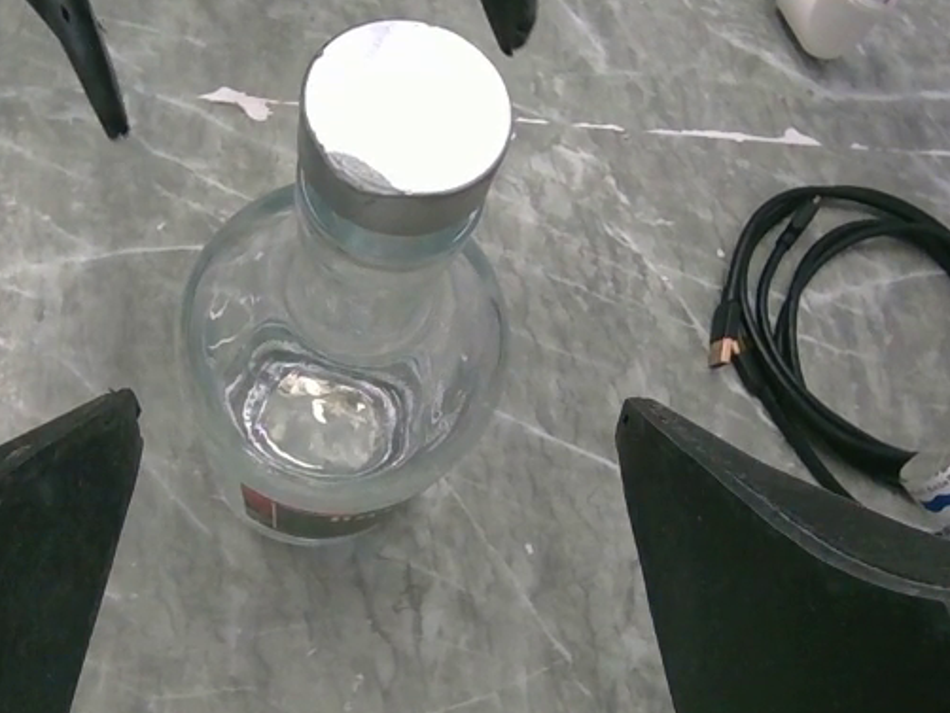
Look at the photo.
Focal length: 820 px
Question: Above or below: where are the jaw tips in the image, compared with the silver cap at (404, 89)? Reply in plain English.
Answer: The jaw tips appear below the silver cap at (404, 89) in the image.

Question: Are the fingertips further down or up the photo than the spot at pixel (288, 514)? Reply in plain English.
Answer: In the photo, the fingertips appear further up.

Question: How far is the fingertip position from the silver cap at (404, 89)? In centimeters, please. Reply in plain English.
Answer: Approximately 5.9 centimetres.

